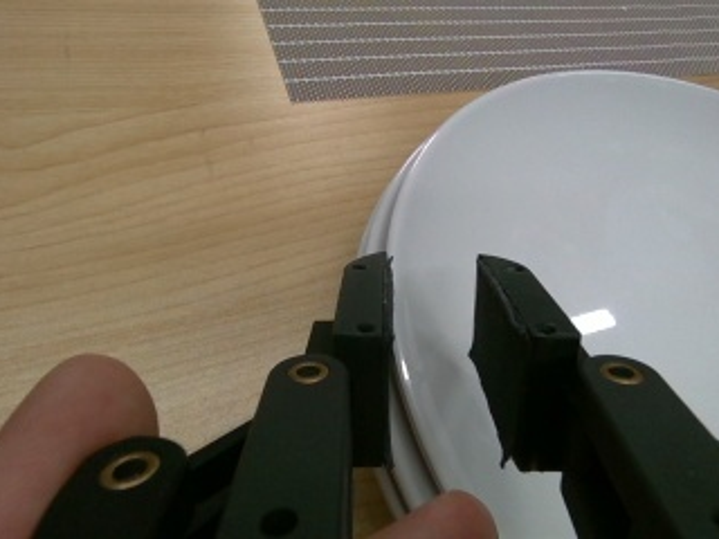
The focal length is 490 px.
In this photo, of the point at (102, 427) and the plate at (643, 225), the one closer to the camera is the point at (102, 427).
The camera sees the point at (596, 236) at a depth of 168 mm.
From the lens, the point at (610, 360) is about 69 mm away.
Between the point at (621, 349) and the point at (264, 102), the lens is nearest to the point at (621, 349).
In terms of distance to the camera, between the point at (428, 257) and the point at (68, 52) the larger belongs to the point at (68, 52).
